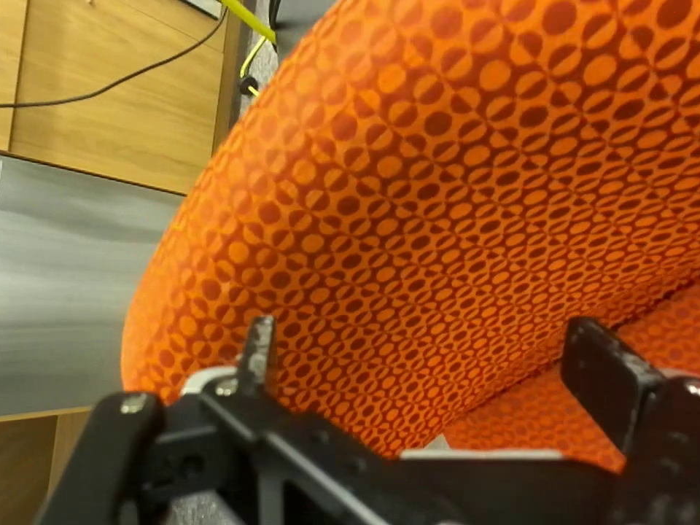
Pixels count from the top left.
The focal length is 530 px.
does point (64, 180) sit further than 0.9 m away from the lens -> yes
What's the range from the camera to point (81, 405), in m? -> 1.34 m
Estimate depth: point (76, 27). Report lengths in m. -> 1.28 m
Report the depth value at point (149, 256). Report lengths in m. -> 1.48 m
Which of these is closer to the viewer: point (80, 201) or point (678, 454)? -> point (678, 454)
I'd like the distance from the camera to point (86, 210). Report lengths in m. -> 1.32 m
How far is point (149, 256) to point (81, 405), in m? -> 0.43 m
